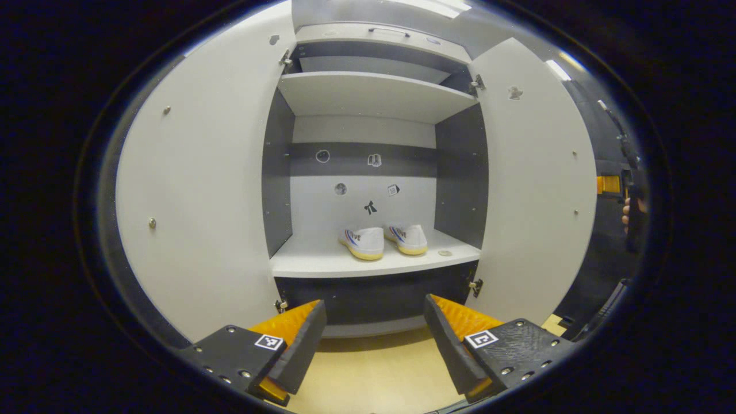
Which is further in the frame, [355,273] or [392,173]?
[392,173]

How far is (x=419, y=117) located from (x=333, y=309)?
29.99 inches

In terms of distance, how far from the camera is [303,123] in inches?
21.36

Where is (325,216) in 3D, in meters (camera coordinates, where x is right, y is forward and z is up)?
(-0.144, 0.612, -0.028)

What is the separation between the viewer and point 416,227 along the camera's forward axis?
417 millimetres

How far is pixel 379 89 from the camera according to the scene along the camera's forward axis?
0.376m

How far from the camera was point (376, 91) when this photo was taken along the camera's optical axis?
0.386 m

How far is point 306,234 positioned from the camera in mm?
588

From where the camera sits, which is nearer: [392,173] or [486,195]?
[486,195]

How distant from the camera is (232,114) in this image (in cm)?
15.7

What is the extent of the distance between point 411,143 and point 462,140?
7.67 inches

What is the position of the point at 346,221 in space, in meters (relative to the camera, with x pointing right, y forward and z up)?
(-0.075, 0.627, -0.049)

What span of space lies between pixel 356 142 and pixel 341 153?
2.64 inches

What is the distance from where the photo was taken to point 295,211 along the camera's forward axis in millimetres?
592

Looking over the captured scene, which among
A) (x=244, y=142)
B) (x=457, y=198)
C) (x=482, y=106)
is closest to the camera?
(x=244, y=142)

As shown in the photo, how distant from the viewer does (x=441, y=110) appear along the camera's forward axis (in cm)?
46.7

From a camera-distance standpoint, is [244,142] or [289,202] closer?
[244,142]

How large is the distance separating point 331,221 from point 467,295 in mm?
516

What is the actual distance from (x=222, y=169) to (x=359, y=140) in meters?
0.492

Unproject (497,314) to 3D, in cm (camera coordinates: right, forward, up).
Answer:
(31.8, 29.3, -29.4)

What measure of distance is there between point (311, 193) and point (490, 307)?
0.661 meters

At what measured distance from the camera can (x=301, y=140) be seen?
553 millimetres

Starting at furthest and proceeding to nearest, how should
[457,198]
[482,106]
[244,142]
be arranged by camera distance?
[457,198] → [482,106] → [244,142]
